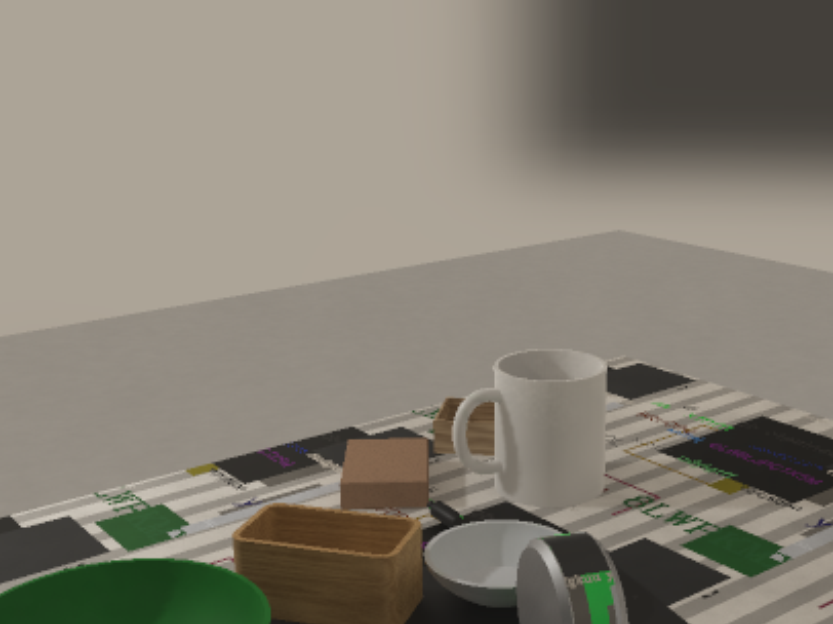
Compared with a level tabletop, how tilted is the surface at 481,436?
90 degrees

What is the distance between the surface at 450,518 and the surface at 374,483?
0.069 m

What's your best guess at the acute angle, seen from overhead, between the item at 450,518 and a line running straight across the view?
60 degrees

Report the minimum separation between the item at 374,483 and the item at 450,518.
0.007 m

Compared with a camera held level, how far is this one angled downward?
14 degrees

